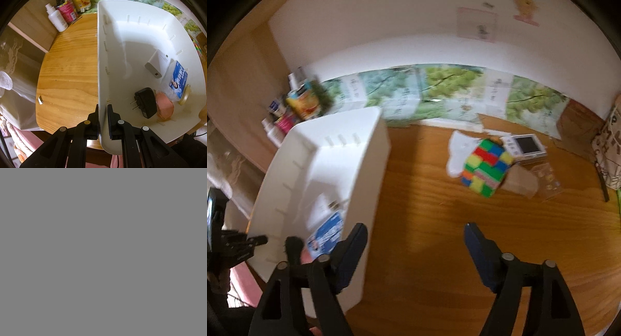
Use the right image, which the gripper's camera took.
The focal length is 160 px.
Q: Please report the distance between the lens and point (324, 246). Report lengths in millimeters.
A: I'd estimate 194 millimeters.
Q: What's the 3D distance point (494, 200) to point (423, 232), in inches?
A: 5 inches
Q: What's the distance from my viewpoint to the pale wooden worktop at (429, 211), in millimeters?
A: The depth is 239 millimeters.
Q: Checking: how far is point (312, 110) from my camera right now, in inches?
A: About 15 inches.
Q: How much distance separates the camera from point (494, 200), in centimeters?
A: It's 23 centimeters away.
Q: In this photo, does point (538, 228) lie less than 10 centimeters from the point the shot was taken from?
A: No
